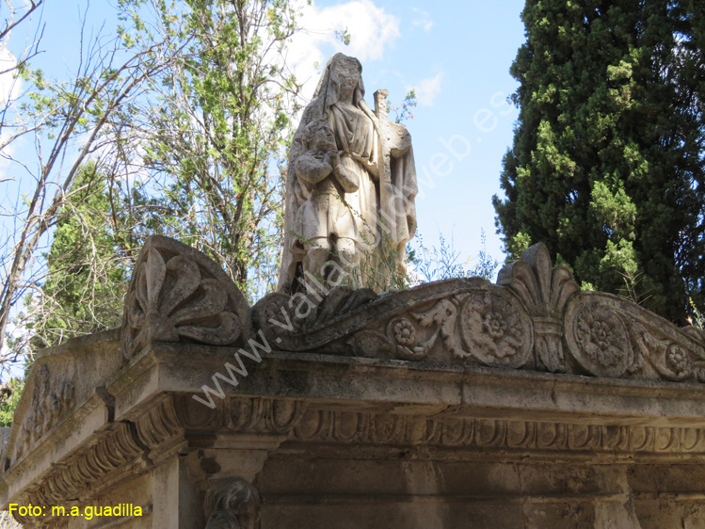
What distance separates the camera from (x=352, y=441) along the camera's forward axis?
322cm

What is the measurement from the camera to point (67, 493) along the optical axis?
430cm

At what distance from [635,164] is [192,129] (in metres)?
7.42

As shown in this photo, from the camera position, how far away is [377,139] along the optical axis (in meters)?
6.10

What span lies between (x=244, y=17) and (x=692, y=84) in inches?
312

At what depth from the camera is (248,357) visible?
2.76m

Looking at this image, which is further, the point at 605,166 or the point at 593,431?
the point at 605,166

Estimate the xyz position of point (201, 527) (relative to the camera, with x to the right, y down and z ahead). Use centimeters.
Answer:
(-56, 98, 287)

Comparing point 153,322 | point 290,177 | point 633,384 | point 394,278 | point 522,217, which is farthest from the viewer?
point 522,217

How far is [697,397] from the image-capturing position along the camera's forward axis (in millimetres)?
3728

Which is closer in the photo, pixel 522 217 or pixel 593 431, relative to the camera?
pixel 593 431

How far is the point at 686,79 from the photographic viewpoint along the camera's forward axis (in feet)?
39.1

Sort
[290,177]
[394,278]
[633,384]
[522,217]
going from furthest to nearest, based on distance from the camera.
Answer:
[522,217]
[290,177]
[394,278]
[633,384]

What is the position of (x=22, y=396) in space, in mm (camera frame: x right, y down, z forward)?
(-1936, 775, 4526)

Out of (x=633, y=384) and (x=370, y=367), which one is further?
(x=633, y=384)

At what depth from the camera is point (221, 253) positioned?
13.1 metres

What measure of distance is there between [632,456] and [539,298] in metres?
1.07

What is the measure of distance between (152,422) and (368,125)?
12.0 ft

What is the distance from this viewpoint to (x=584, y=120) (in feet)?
41.1

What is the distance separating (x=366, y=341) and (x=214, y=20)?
12687mm

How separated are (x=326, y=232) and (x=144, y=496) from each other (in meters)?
2.65

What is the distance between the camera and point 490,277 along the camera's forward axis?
4372 millimetres

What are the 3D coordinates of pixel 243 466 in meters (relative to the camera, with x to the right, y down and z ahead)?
(-0.42, 0.78, 2.97)
